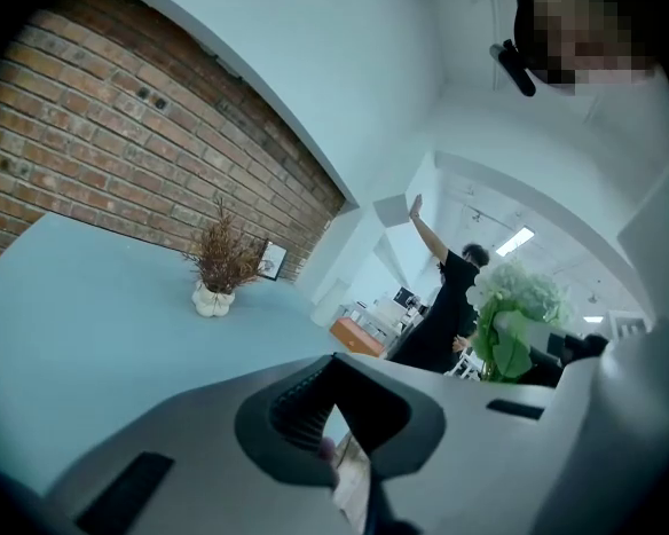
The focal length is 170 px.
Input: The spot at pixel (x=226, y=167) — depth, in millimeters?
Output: The depth of the spot at pixel (x=226, y=167) is 540 millimeters.
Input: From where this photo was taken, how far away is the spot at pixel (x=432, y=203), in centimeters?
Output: The spot at pixel (x=432, y=203) has a depth from the camera of 253.5 centimeters.
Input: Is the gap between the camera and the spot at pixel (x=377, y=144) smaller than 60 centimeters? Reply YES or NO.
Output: NO
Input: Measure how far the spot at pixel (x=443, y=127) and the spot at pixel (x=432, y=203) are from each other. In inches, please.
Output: The estimated distance from the spot at pixel (x=432, y=203) to the spot at pixel (x=443, y=127) is 66.4 inches.
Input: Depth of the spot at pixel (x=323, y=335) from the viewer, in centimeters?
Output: Measured from the camera, the spot at pixel (x=323, y=335) is 71.0 centimeters away.
